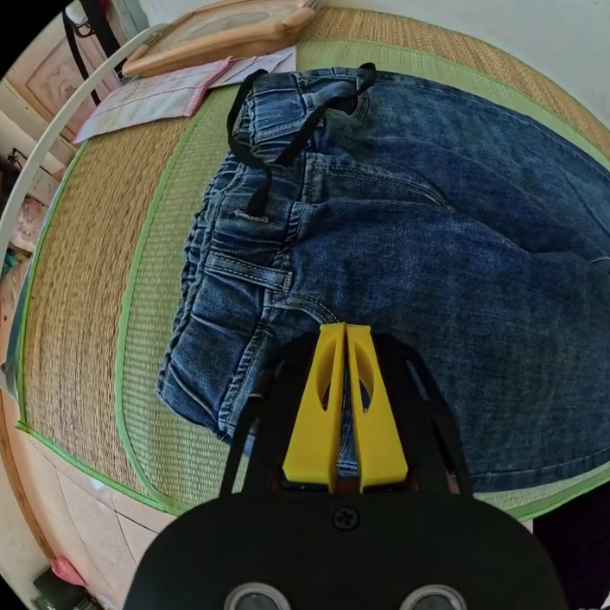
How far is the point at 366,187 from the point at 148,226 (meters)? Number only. 0.291
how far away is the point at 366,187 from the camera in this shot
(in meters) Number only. 0.235
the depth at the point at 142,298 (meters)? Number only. 0.282
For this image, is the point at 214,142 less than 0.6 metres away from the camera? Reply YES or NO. YES
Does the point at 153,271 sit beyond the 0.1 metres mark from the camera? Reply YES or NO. YES
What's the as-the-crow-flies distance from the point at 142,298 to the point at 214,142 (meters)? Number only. 0.245
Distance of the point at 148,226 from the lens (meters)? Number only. 0.302
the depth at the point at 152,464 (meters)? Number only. 0.234
